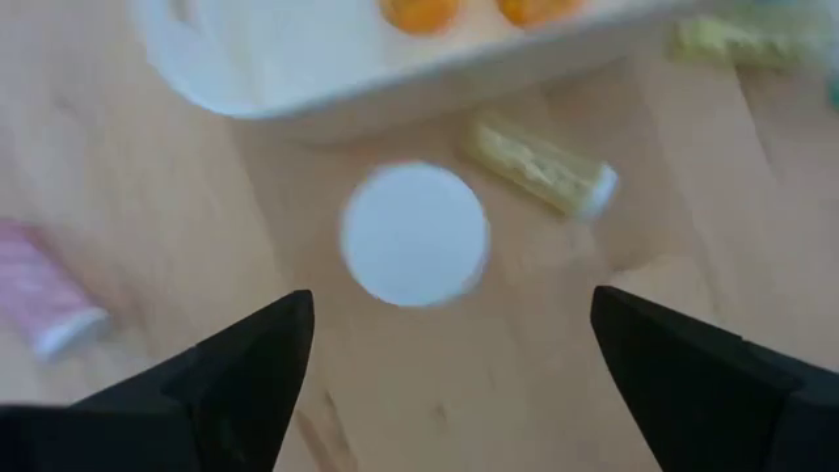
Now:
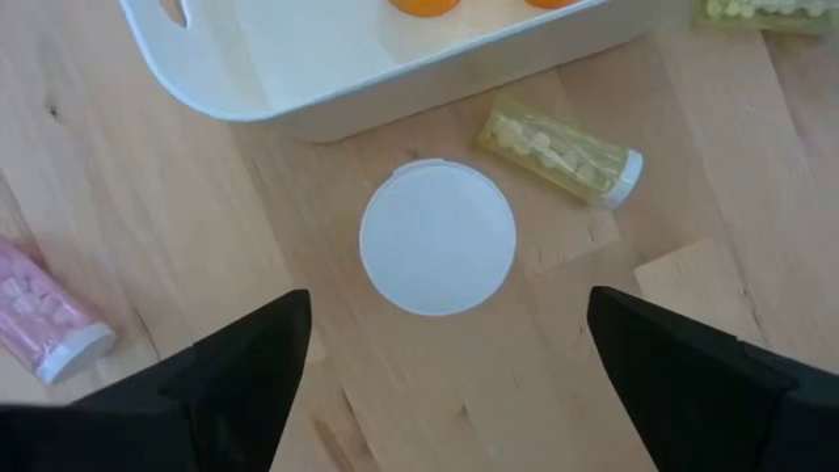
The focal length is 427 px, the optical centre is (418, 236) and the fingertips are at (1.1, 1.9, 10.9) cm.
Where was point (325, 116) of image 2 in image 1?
[317, 117]
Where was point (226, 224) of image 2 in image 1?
[220, 219]
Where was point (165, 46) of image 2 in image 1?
[169, 42]
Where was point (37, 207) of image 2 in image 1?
[43, 196]
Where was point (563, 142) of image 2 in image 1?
[544, 157]
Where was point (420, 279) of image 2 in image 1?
[396, 270]
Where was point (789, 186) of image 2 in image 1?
[757, 205]
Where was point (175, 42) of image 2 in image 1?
[178, 39]
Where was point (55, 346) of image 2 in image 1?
[54, 326]
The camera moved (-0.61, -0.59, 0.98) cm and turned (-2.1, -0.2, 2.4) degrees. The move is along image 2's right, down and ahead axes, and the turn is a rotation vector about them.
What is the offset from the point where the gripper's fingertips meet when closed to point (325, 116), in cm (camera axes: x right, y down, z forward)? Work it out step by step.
Same point in image 1: (317, 117)
Lens distortion: small
Without the rotation = (317, 117) rotated by (2.1, 0.2, -2.4) degrees = (312, 104)
Parallax in x = 312 - 325 = -13 px
Pixels from centre = 312 - 418 = -106 px
Depth = (focal length * move right - pixels from centre * move ahead) / parallax = (427 * (-0.61) - (-106) * 0.98) / (-13) = (-260.47 - (-103.88)) / (-13) = -156.59 / (-13) = 12.0 cm
Right of the camera = (x - centre x) * depth / focal length = (325 - 418) * 12.0 / 427 = -2.6 cm
Down from the camera = (y - centre y) * depth / focal length = (116 - 236) * 12.0 / 427 = -3.4 cm
Offset = (right, down, depth) - fingertips = (-2.6, -3.4, 12.0) - (1.1, 1.9, 10.9) = (-3.7, -5.3, 1.1) cm
Is that point where the fingertips would close? no
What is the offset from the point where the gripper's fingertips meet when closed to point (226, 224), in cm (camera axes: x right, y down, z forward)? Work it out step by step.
Same point in image 1: (220, 219)
Lens distortion: small
Without the rotation = (220, 219) rotated by (2.1, 0.2, -2.4) degrees = (221, 212)
Parallax in y = 212 - 224 = -12 px
Pixels from centre = 212 - 236 = -24 px
Depth = (focal length * move down - pixels from centre * move ahead) / parallax = (427 * (-0.59) - (-24) * 0.98) / (-12) = (-251.93 - (-23.52)) / (-12) = -228.41 / (-12) = 19.0 cm
Right of the camera = (x - centre x) * depth / focal length = (226 - 418) * 19.0 / 427 = -8.5 cm
Down from the camera = (y - centre y) * depth / focal length = (224 - 236) * 19.0 / 427 = -0.5 cm
Offset = (right, down, depth) - fingertips = (-8.5, -0.5, 19.0) - (1.1, 1.9, 10.9) = (-9.6, -2.4, 8.1) cm
Is that point where the fingertips would close? no
